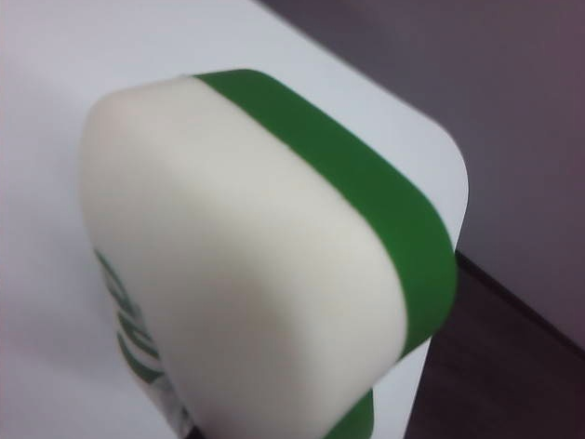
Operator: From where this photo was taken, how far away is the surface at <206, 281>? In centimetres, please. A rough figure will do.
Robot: Looks like 8 centimetres.
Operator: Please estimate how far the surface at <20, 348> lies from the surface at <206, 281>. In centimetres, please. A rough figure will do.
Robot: approx 14 centimetres
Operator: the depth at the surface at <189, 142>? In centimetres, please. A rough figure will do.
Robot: Roughly 8 centimetres from the viewpoint.
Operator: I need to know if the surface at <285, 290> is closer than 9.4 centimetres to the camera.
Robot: yes
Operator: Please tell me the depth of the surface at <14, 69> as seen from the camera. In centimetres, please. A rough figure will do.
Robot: Depth: 19 centimetres.
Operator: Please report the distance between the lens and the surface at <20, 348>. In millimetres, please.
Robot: I'd estimate 174 millimetres.
